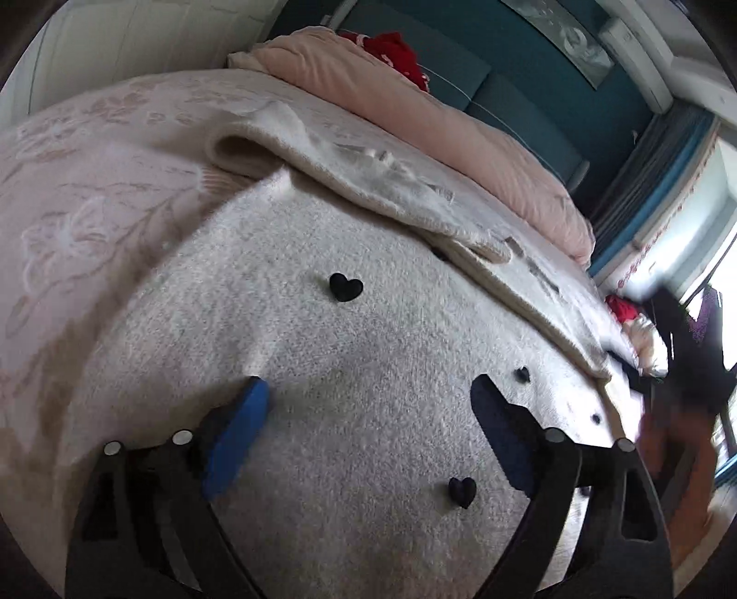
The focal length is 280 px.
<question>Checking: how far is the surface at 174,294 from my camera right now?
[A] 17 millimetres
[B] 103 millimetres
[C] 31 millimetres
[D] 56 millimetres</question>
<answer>B</answer>
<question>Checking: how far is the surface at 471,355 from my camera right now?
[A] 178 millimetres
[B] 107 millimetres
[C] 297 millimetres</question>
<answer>A</answer>
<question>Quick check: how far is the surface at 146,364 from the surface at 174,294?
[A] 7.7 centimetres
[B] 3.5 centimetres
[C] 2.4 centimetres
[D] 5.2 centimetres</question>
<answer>B</answer>
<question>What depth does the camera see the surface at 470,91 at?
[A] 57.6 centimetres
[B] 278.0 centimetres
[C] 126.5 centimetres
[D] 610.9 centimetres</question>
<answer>C</answer>
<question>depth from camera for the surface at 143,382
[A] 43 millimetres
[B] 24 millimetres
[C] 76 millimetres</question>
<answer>C</answer>
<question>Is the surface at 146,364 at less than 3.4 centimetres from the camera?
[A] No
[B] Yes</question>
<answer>A</answer>
